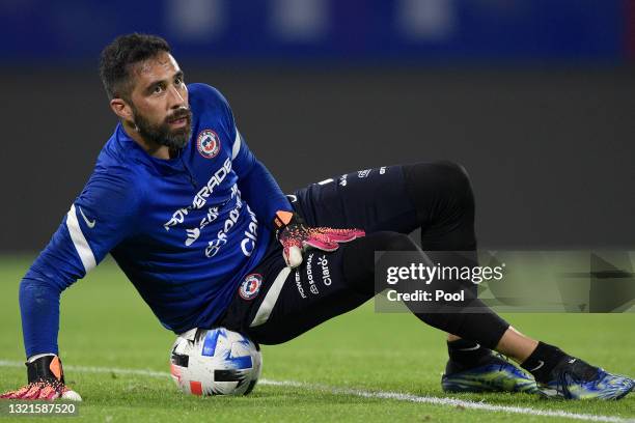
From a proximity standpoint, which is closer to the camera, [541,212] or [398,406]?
[398,406]

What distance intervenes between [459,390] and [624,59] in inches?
669

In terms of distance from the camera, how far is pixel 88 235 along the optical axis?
904cm

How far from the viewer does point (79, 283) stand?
26.4 meters

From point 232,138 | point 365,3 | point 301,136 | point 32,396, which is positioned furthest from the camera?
point 301,136

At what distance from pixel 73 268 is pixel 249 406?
882 millimetres

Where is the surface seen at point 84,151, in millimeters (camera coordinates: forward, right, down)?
(31031, -3116, -798)

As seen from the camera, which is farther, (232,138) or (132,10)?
(132,10)

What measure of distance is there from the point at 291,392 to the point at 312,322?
1.68 ft

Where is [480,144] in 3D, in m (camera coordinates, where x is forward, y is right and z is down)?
(30.17, 2.13, -0.87)

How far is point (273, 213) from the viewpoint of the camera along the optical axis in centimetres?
1031

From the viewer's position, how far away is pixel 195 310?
9.94 metres

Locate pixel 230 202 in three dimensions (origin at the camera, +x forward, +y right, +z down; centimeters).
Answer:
(1015, -38, -4)

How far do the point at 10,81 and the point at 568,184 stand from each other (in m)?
7.28

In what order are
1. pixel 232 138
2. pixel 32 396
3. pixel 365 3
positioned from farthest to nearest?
pixel 365 3
pixel 232 138
pixel 32 396

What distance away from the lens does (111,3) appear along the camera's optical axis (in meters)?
26.6

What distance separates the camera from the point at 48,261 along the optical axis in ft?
29.8

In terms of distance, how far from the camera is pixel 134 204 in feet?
30.2

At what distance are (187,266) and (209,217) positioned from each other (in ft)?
0.79

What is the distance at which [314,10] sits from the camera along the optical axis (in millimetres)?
26375

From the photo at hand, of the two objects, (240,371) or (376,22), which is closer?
(240,371)

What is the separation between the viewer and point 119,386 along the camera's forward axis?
10.6 m

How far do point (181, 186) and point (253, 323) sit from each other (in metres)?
0.67
